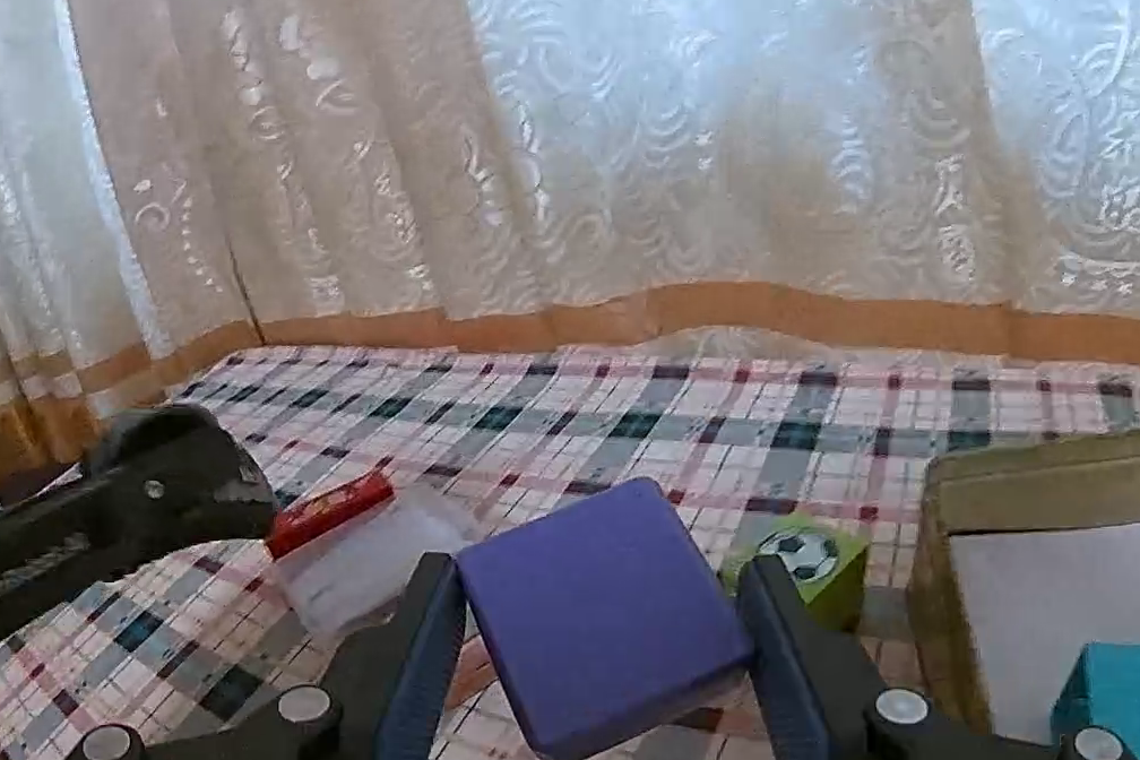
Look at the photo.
Q: Where would the green cube at pixel column 825, row 559 land, top or bottom, once the image is given a quarter-turn counterclockwise?
a) top
b) bottom
A: a)
Q: A point one quarter of the way from the purple block at pixel column 611, row 630 toward the green cube at pixel column 825, row 559 lies on which side of the purple block at pixel column 611, row 630, right or left?
a) left
b) right
A: b)
Q: If the lens is focused on the green cube at pixel column 825, row 559, should I tell the photographer to turn the focus nearer or farther to sharpen the purple block at pixel column 611, row 630?
a) nearer
b) farther
A: a)
